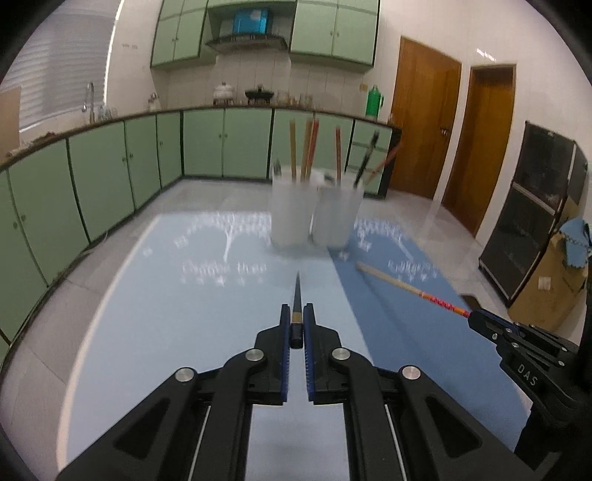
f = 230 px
**Guess how far pixel column 334, row 381 is from the lens.**
0.07 m

**Is pixel column 463, row 307 more in the foreground than pixel column 473, row 144?**
Yes

**In three-dimensional space, how far apart are pixel column 473, row 144 and pixel column 471, row 259?**
1.62 m

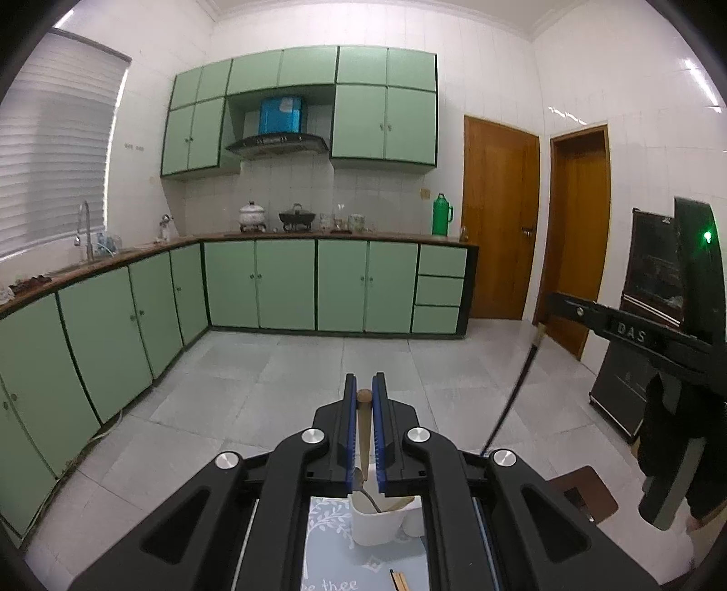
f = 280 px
**Guess how far the white utensil holder located at column 380, row 523 is from the lens.**
0.26 m

**Is pixel column 474, row 377 more in the foreground than pixel column 336, row 210?**
Yes

**In three-dimensional space, how far apart are pixel column 447, row 373 and the white utensil holder located at column 380, row 523?**
1.57 m

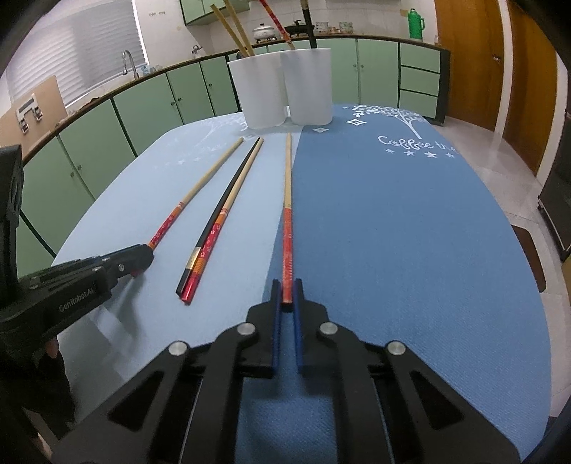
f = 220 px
**Guess how far the darker blue mat located at column 393, row 232 is from the lens.**
0.15 m

**Is the orange-red handle located at column 287, row 214 more in the foreground than pixel column 223, row 77?**
Yes

**In three-dimensional space, how far apart are the orange-red handle located at column 287, row 214 and the darker blue mat located at column 393, row 232?**
0.08 m

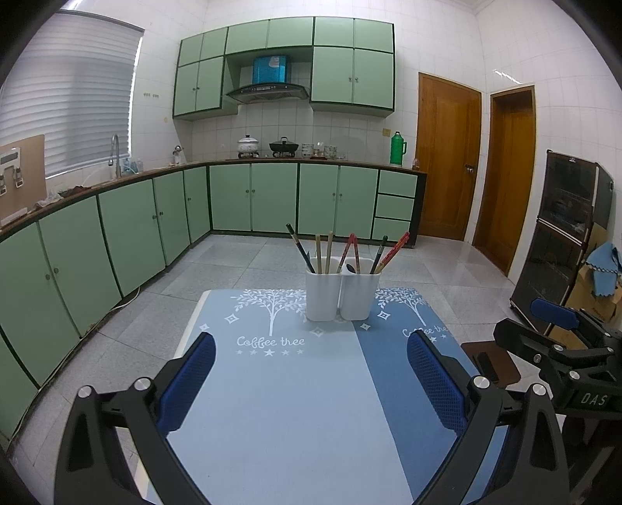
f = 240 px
**Guess how far the white two-compartment holder located at column 342, row 295 is from the lens.**
0.50 m

**Is pixel column 181, row 307 more in the foreground than the blue cloth located at column 280, row 389?**
No

**In three-dimensional space, how far apart are the white two-compartment holder located at column 342, row 295 and the blue cloth located at column 280, row 389?**
0.23 m

